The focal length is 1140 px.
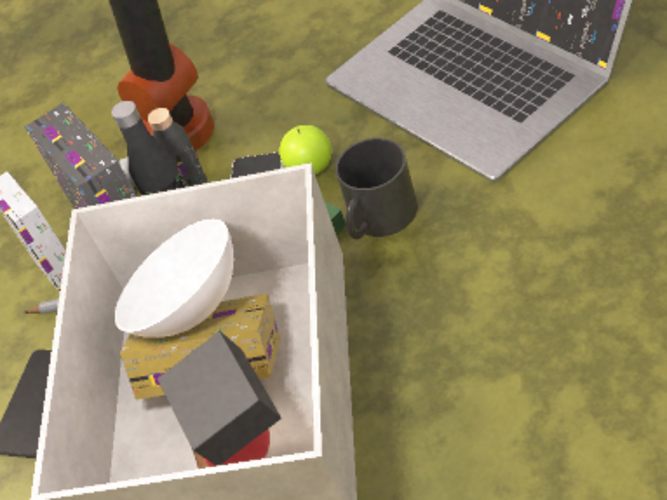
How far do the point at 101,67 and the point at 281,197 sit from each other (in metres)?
0.609

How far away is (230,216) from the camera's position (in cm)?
140.3

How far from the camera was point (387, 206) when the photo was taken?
1.437 m

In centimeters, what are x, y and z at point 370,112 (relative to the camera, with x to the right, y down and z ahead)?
(5.2, -19.6, 163.6)

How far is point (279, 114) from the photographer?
167.9 centimetres

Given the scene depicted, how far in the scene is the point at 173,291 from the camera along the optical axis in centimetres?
139.1

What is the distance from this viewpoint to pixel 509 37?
1.652 m

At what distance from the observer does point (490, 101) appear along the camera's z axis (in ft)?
5.164

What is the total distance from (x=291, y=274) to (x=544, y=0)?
1.744 ft

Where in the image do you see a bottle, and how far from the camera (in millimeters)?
(176, 145), 1542 millimeters

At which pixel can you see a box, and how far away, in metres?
(218, 399), 1.159 metres

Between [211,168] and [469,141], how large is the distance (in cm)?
37.3

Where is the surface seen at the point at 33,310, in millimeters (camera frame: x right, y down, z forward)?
(-401, 82, 1522)

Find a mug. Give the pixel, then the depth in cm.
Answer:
[380,202], 143.0 cm

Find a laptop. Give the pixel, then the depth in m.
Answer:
(507, 25), 1.660 m

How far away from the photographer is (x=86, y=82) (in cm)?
183.5

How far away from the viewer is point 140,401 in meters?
1.392

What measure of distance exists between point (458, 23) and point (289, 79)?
264 millimetres
